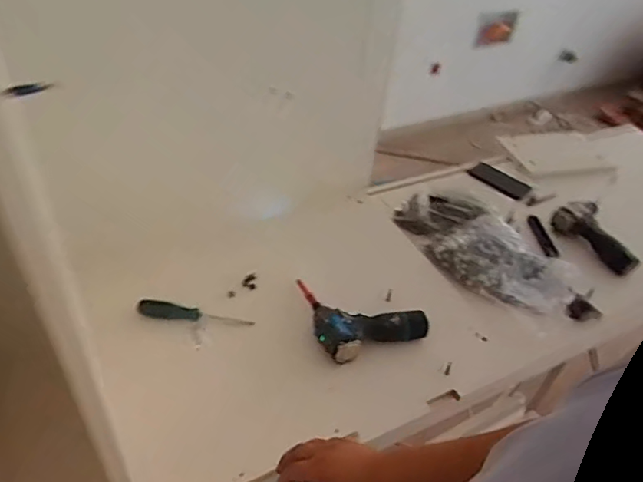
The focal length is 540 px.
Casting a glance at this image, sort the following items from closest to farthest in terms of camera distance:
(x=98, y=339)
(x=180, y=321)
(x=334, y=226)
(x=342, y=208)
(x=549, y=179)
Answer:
(x=98, y=339) → (x=180, y=321) → (x=334, y=226) → (x=342, y=208) → (x=549, y=179)

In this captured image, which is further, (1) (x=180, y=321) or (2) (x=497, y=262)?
(2) (x=497, y=262)

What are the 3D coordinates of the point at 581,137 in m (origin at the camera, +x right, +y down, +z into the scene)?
(0.988, -0.393, 2.059)

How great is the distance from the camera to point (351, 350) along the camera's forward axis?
97.7 centimetres

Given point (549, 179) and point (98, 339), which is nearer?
point (98, 339)

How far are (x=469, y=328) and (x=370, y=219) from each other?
36.6cm

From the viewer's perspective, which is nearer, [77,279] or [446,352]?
[77,279]

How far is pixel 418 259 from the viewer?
1.24m

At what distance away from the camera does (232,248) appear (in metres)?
1.11

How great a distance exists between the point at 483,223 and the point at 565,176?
2.096 feet

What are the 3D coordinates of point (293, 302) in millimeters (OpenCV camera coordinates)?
(-56, 123, 1080)

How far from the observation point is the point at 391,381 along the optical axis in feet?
3.27

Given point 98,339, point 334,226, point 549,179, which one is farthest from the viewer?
point 549,179

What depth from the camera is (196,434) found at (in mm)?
906

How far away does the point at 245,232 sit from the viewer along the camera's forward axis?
1.12 metres

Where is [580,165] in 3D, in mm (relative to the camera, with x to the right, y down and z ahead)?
(905, -264, 1892)

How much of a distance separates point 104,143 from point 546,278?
1.00 meters

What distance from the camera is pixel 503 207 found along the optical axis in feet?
4.93

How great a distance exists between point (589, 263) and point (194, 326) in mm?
985

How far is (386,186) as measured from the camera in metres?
1.53

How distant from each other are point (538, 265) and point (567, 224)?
0.26 meters

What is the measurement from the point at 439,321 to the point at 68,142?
780 mm

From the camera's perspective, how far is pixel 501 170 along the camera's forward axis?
1.74 m
